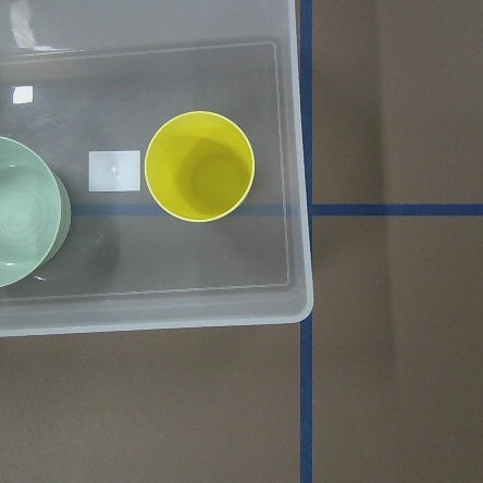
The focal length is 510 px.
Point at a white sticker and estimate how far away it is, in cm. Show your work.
Position in the image: (113, 170)
Endpoints: (114, 151), (114, 190)
Apparent span = 190 - 151 = 39 px
Real span ≈ 3.4 cm
Depth = focal length × real span / apparent span = 510 × 3.4 / 39 = 44.5 cm
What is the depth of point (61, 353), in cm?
43.1
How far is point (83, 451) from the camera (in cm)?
42.6
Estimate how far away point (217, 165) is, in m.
0.427
